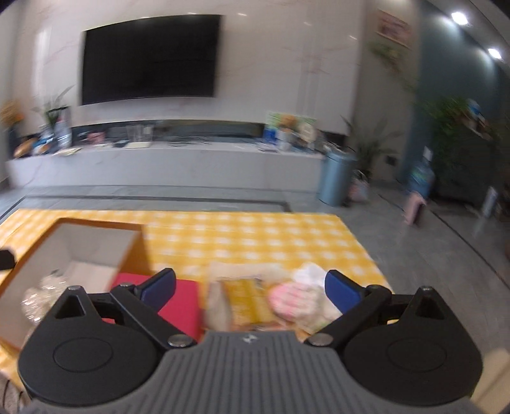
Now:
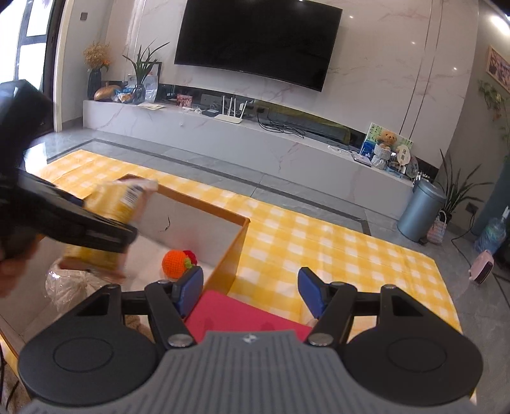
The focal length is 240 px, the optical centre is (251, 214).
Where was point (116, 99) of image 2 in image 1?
[35, 153]
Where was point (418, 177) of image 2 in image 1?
[327, 148]
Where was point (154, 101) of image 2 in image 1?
[69, 146]
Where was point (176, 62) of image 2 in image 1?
[82, 103]
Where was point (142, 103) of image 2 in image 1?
[58, 151]
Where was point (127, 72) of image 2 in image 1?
[38, 124]
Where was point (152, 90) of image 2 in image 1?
[66, 135]
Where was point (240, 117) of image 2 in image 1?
[149, 140]
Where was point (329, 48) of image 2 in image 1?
[216, 54]
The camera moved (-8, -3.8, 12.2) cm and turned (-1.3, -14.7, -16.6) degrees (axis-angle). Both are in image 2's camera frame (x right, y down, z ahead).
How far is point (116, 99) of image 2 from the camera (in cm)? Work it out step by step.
Match in image 1: (35, 153)
Lens distortion: too large to triangulate
Depth ≈ 178.9 cm
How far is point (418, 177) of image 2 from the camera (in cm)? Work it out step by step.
Match in image 1: (327, 148)
Lens distortion: too large to triangulate
Depth ≈ 152.1 cm
